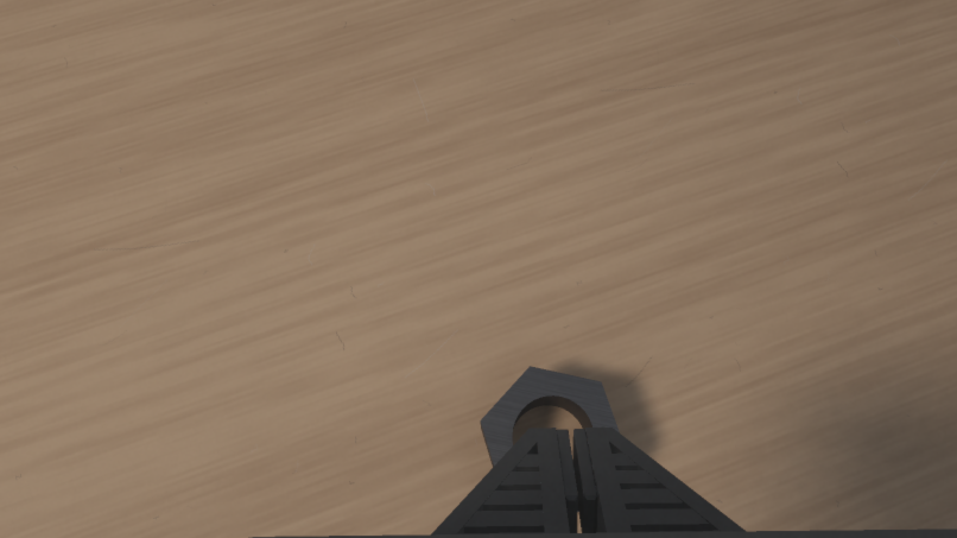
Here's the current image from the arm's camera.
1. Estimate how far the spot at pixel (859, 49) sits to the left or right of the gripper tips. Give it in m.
0.126 m right
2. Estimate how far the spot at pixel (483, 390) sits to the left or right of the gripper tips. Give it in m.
0.018 m left
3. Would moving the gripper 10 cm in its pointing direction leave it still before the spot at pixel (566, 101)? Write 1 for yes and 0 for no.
1
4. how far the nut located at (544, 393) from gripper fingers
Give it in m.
approx. 0.106 m
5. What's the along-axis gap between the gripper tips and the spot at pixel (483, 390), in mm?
approx. 115 mm
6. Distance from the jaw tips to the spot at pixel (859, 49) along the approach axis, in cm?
approx. 19.7 cm
